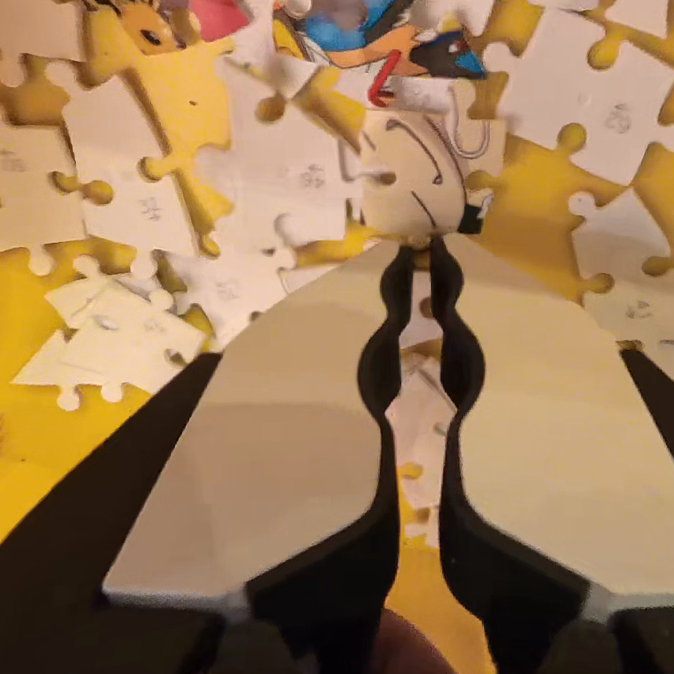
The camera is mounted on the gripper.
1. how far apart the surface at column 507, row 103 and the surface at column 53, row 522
10.0 cm
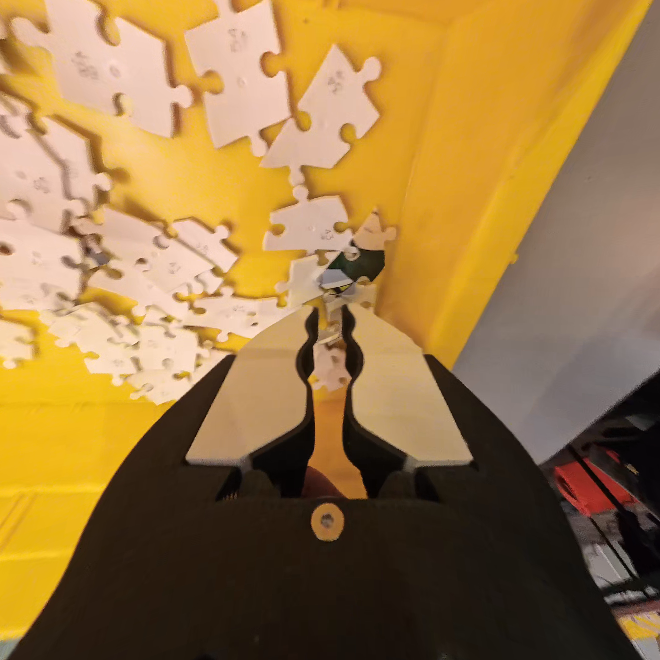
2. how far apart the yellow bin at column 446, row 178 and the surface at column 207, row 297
11.1 cm
